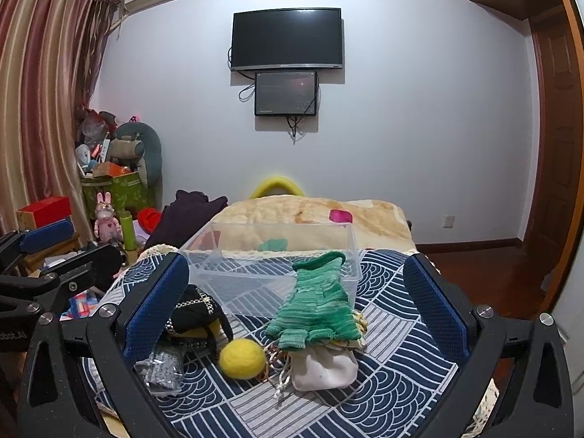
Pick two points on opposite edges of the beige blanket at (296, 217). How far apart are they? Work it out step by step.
Physical size ≈ 68.4 cm
Endpoints: (222, 210), (408, 228)
Size in the image = √((408 − 222)² + (228 − 210)²) = 187 px
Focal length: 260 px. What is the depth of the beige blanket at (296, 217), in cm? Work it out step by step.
Distance = focal length × physical size ÷ size in the image = 260 × 68.4 ÷ 187 = 95.1 cm
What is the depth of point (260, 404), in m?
0.175
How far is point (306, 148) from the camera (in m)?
1.659
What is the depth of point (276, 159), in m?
1.693
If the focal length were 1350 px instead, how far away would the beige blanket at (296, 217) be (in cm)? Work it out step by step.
Distance = focal length × physical size ÷ size in the image = 1350 × 68.4 ÷ 187 = 493.8 cm
